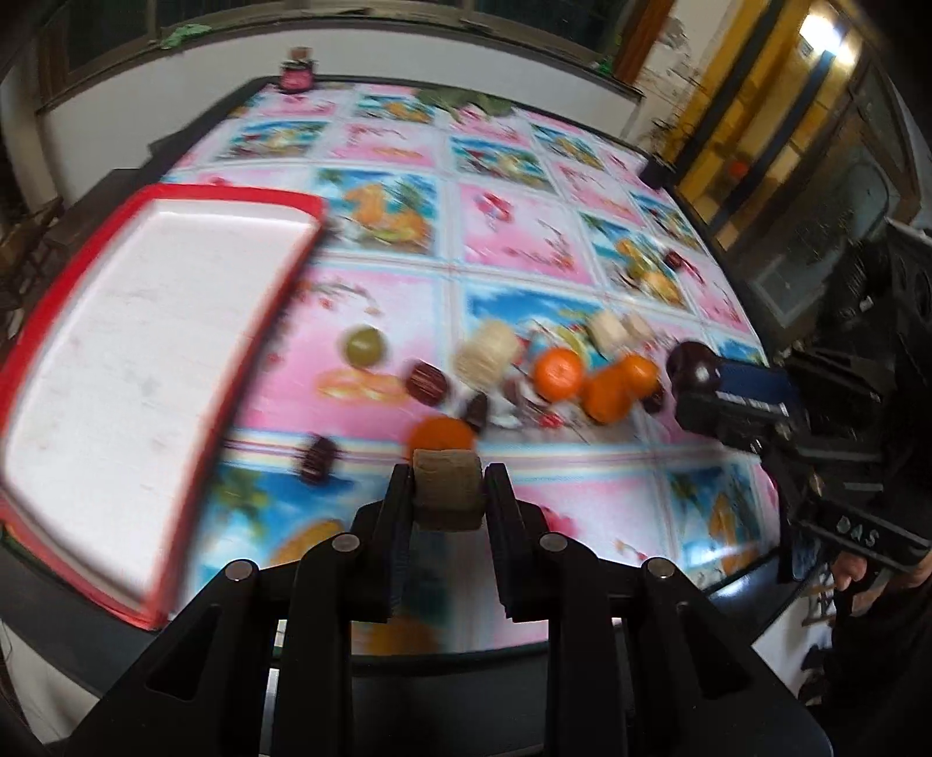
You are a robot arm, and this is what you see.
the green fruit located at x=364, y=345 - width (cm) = 2.7
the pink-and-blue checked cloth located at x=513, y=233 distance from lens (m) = 0.313
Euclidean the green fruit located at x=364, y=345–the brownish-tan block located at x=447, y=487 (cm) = 10.9
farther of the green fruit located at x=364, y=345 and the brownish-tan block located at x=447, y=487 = green fruit
